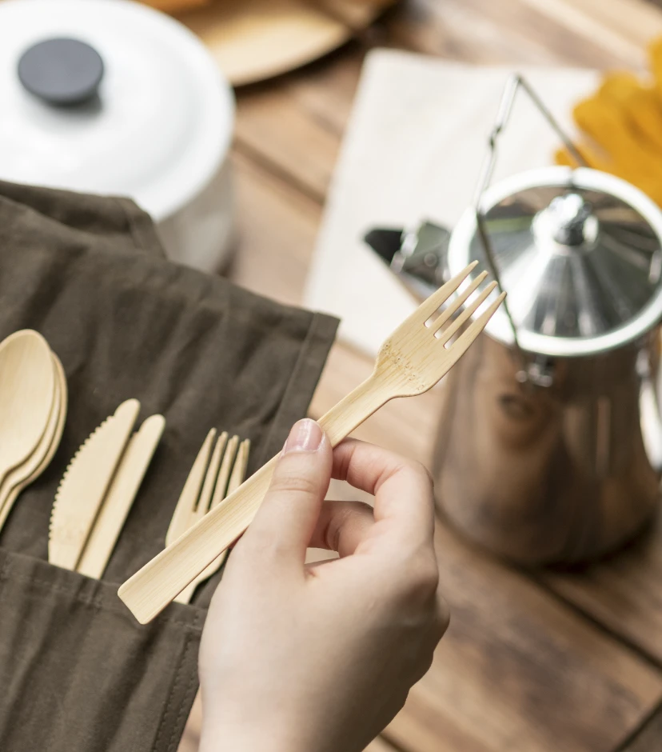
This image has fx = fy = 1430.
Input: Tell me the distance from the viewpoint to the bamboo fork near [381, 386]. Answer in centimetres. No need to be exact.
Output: about 49 cm
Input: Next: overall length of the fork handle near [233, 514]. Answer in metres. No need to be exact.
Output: about 0.11 m
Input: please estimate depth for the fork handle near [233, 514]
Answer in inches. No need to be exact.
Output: about 19 in
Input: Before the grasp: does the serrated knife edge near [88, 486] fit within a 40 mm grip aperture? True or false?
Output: true
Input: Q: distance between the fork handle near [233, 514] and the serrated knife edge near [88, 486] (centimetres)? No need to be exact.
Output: about 7 cm
